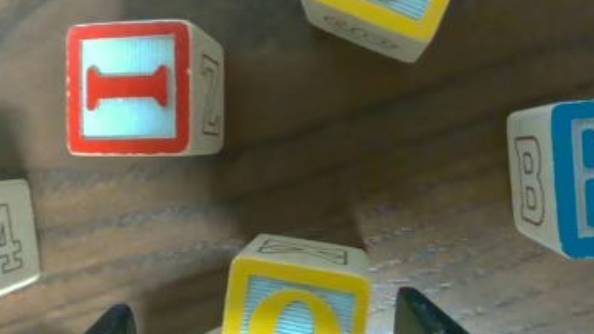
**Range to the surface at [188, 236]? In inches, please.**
Close to 5.7 in.

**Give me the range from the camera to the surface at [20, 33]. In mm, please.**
150 mm.

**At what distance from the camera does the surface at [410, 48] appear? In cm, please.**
It's roughly 12.0 cm from the lens.

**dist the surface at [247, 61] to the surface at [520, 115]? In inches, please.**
The distance is about 2.7 in.

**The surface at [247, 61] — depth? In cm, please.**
Looks like 14.3 cm.

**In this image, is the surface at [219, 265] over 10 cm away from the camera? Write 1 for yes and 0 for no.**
1

